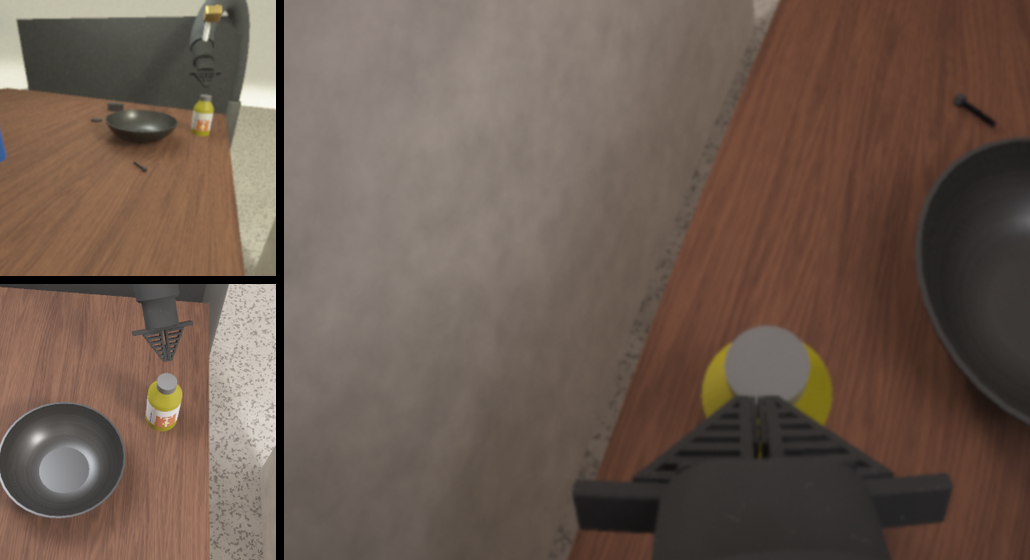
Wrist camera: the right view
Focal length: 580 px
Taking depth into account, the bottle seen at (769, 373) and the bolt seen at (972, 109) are 296 mm apart.
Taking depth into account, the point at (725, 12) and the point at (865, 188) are 1092 mm apart.
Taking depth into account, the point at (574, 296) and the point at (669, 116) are 428 mm apart.
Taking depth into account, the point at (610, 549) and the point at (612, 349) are 834 mm apart.
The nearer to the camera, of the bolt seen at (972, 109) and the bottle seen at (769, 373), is the bottle.
